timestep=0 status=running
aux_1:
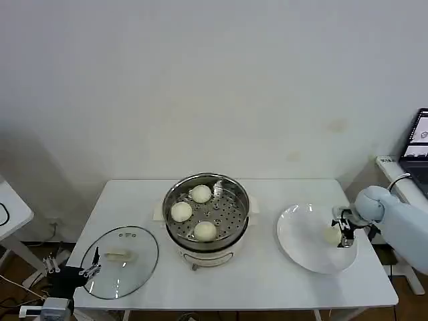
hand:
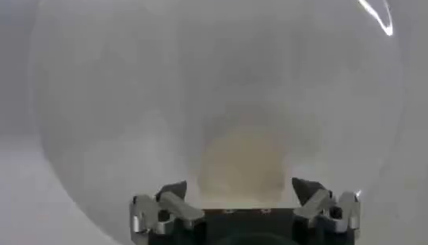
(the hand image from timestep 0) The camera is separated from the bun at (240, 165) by 23.6 centimetres.
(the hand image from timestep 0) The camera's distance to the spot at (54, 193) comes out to 21.8 centimetres.
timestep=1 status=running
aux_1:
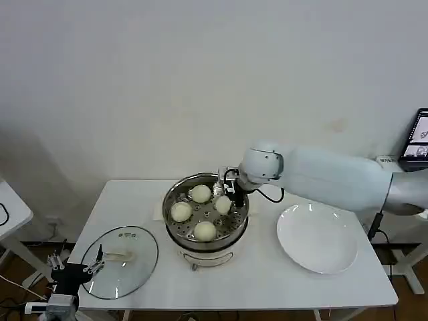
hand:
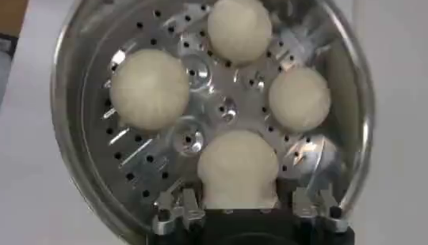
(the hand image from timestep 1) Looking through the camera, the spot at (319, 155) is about 30.7 centimetres away.
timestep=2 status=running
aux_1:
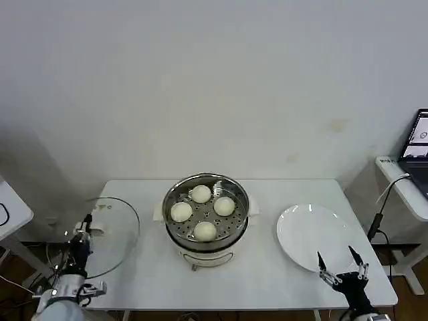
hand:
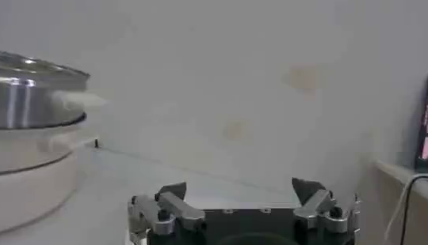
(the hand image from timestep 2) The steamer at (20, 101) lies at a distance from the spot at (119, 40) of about 41.3 centimetres.
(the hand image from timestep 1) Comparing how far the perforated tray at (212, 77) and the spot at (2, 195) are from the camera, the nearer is the perforated tray at (212, 77).
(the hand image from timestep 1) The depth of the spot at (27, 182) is 36.0 centimetres.
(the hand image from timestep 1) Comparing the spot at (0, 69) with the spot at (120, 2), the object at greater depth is the spot at (0, 69).
